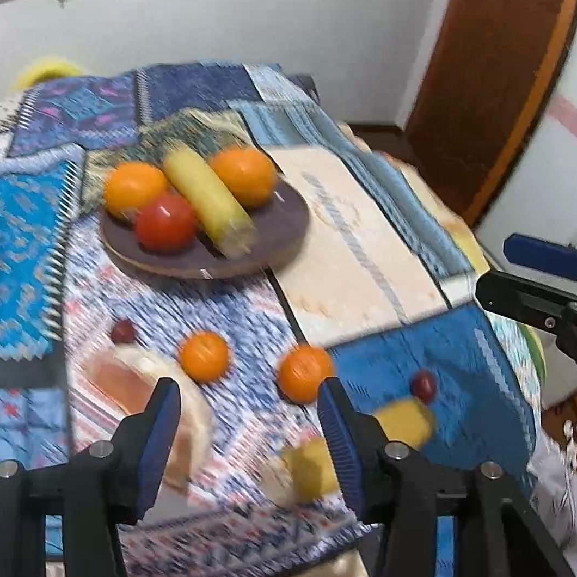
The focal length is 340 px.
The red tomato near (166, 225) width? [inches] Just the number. 1.9
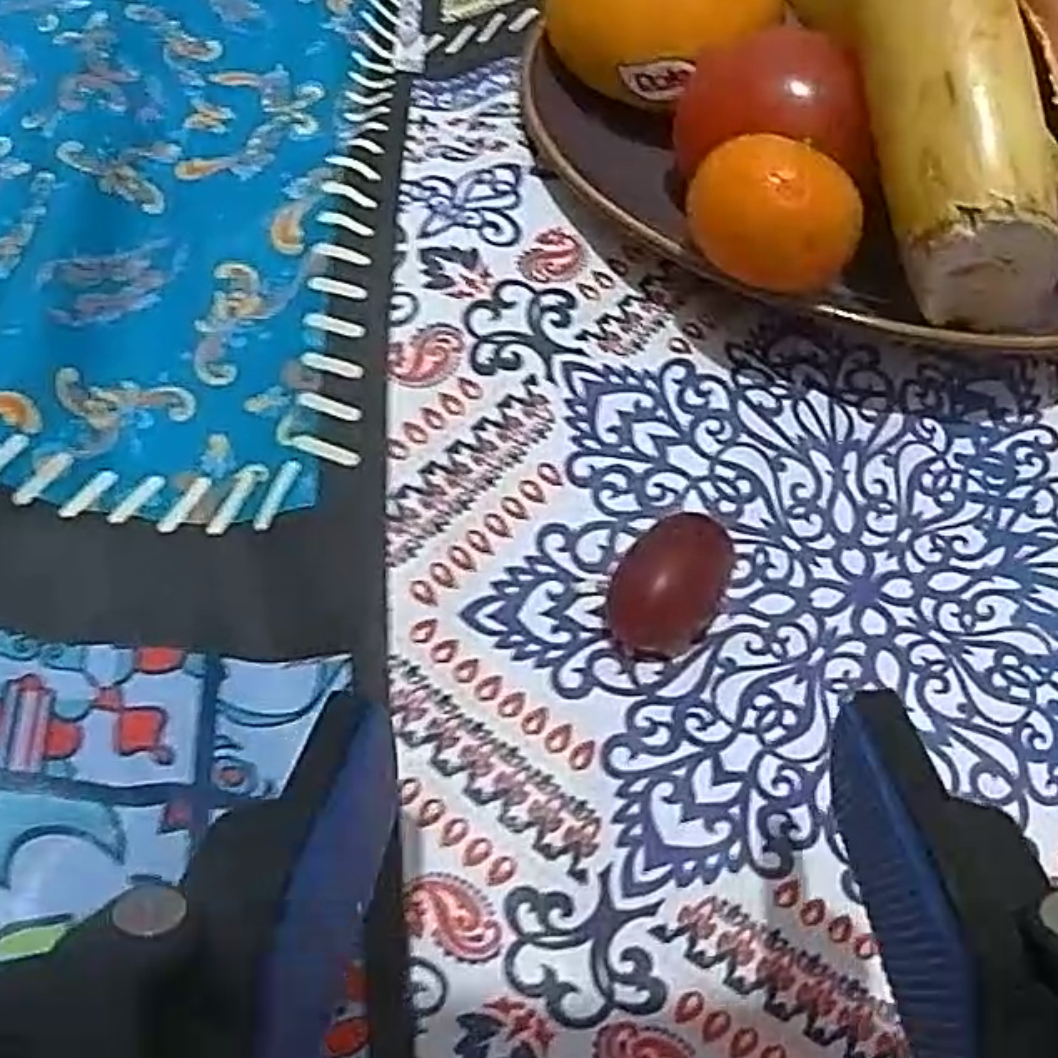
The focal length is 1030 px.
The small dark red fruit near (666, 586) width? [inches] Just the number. 0.8
